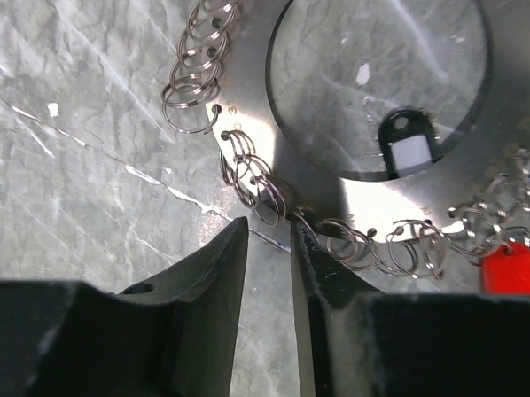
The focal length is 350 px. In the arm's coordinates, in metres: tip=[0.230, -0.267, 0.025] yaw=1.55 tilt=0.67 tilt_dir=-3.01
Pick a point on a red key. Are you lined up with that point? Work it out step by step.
Red key: at (509, 272)
Where the gripper would land, going straight down: (272, 220)
Error right in the image ~ 0.103 m
Error up in the image ~ -0.017 m
Image right, in the arm's axes = (cos(yaw), sin(yaw)) = (cos(1.55), sin(1.55)) = (0.021, 1.000)
Image up, in the arm's axes = (-sin(yaw), cos(yaw)) = (-1.000, 0.021)
Move = error right * image right + error up * image up = 0.103 * (0.021, 1.000) + (-0.017) * (-1.000, 0.021) = (0.019, 0.103) m
Target = tip + move = (0.230, -0.267) + (0.019, 0.103) = (0.249, -0.164) m
Length of the move = sqrt(0.019**2 + 0.103**2) = 0.105 m
Lined up (within 0.02 m)? 0.105 >= 0.02, so no
